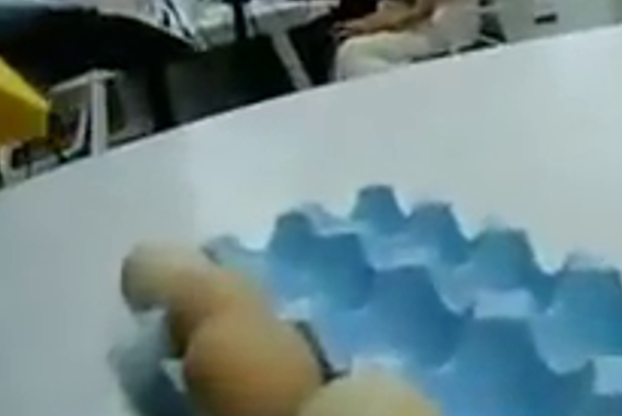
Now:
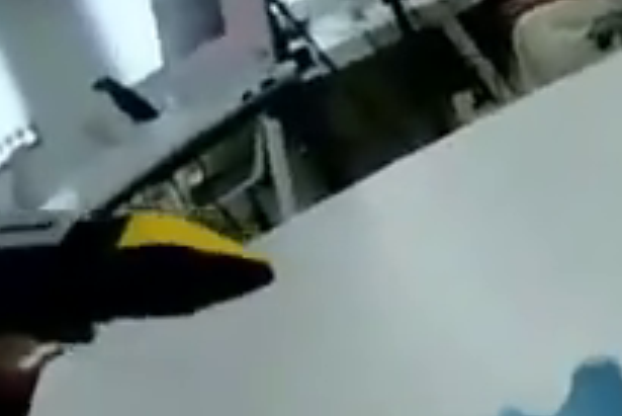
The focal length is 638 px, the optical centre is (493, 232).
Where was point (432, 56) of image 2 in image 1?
[260, 60]
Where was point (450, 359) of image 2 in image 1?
[266, 213]
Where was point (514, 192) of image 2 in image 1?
[325, 133]
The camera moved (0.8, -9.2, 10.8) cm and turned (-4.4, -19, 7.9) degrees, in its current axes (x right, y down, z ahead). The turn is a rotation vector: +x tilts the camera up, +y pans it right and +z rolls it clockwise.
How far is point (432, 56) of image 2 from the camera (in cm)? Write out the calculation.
Match in image 1: (260, 60)
Lens distortion: too large to triangulate
Estimated depth: about 201.4 cm
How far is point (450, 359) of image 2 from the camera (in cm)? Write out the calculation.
Match in image 1: (266, 213)
Lens distortion: too large to triangulate
Estimated depth: about 29.5 cm
